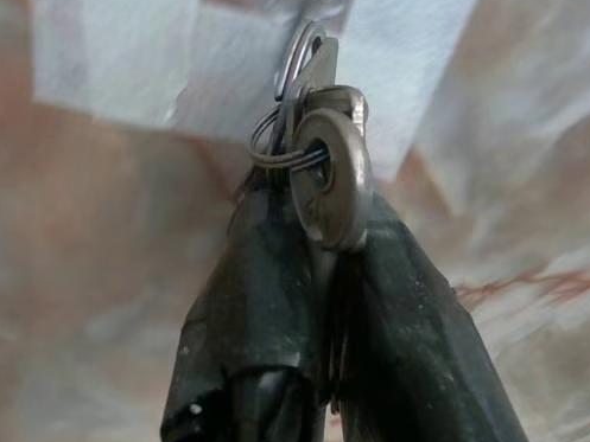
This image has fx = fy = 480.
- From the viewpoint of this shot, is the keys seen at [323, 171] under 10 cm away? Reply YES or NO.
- YES
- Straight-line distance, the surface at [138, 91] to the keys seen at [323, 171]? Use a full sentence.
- The real-world distance between the surface at [138, 91] and the keys seen at [323, 171] is approximately 6.2 cm.
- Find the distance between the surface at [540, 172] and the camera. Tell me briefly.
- The surface at [540, 172] is at a depth of 17.2 cm.
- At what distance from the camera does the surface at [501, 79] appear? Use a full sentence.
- The surface at [501, 79] lies at roughly 14.0 cm from the camera.
